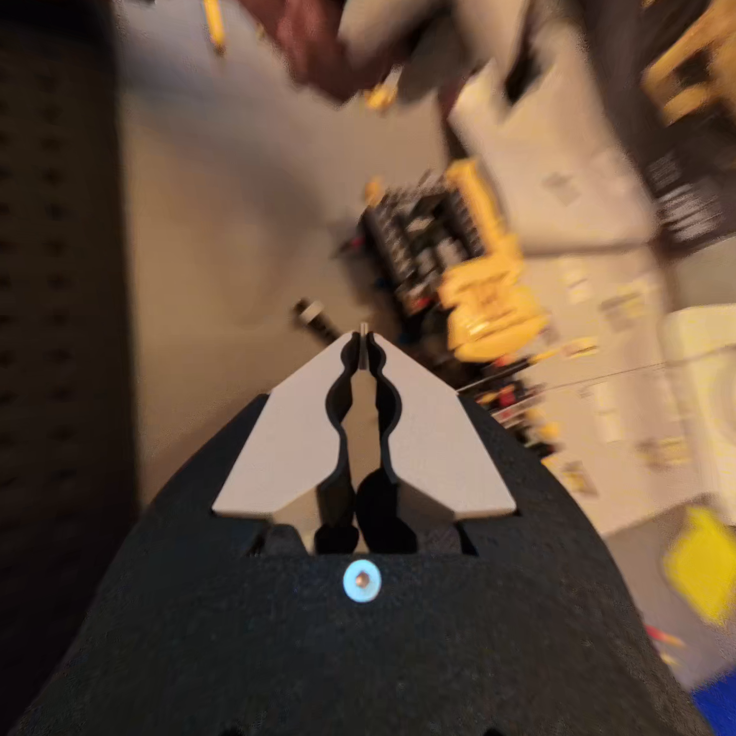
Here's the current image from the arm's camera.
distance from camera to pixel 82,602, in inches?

Around 6.1 in.

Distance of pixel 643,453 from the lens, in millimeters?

Around 291 mm.

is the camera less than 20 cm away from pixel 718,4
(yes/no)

No.

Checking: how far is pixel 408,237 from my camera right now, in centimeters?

Around 23.2 cm.

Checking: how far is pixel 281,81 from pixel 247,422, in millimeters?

Around 301 mm.

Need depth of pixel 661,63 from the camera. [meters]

Around 0.311 m.

